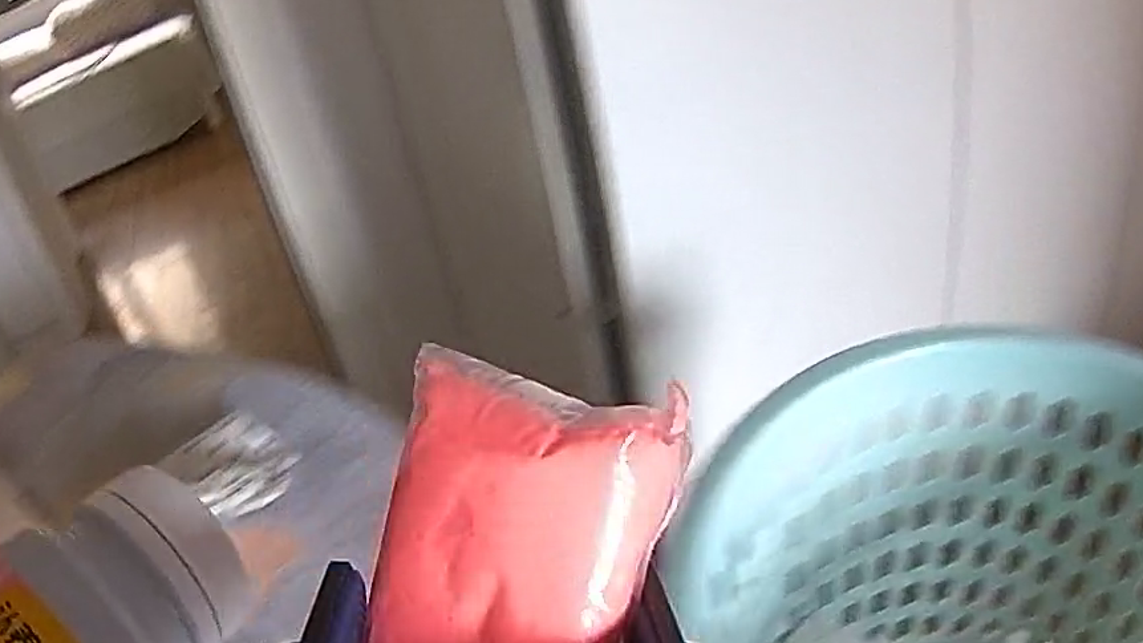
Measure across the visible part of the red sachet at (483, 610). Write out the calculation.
Physical size ≈ 3.7 cm
Edge pixels: (371, 593), (623, 633)
Size in the image = √((623 − 371)² + (633 − 593)²) = 255 px
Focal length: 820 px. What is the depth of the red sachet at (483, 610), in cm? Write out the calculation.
Depth = focal length × physical size / size in the image = 820 × 3.7 / 255 = 11.9 cm
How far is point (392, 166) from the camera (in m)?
1.065
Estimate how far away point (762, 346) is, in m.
0.640
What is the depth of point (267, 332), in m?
1.984
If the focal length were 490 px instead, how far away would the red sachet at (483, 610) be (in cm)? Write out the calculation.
Depth = focal length × physical size / size in the image = 490 × 3.7 / 255 = 7.1 cm
